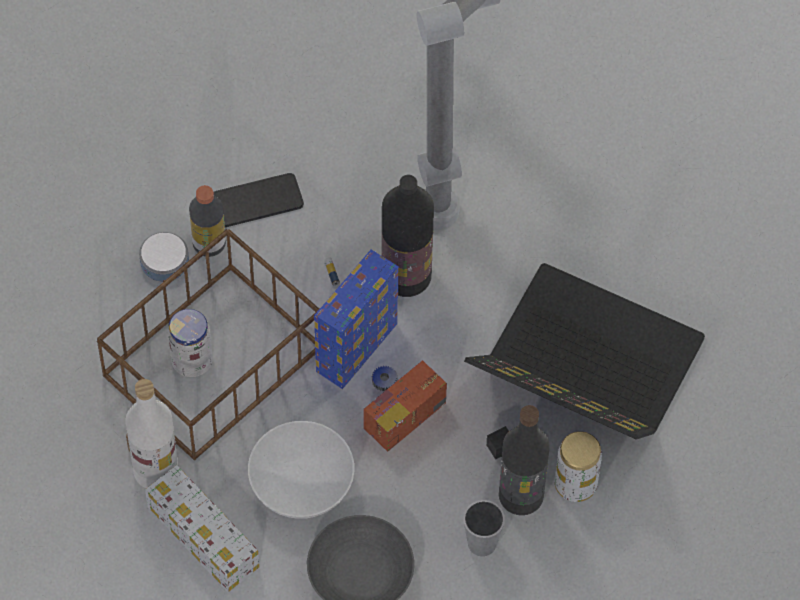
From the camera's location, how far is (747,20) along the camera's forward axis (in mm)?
5497

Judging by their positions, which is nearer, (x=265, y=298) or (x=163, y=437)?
(x=163, y=437)

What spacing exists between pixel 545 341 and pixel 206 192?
635mm

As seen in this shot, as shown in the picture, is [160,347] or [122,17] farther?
[122,17]

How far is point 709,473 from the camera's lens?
5.048m

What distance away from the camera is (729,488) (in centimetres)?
503.5

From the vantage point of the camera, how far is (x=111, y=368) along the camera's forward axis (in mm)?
5124

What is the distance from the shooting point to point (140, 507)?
500.8cm

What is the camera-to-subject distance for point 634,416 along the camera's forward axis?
5086 mm

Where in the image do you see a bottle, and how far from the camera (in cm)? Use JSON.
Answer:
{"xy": [524, 465], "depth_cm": 484.3}

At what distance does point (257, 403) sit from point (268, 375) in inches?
2.44

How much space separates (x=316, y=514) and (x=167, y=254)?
1.885 ft

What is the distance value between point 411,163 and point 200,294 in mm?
458

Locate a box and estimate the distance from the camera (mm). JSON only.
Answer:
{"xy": [405, 405], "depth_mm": 5020}

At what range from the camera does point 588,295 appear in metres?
5.199

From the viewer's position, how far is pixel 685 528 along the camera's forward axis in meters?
4.998

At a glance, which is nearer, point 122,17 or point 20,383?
point 20,383

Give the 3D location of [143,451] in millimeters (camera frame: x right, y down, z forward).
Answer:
(-419, 248, 4899)

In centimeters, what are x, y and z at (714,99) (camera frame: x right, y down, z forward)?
(56.8, -36.2, 541.3)
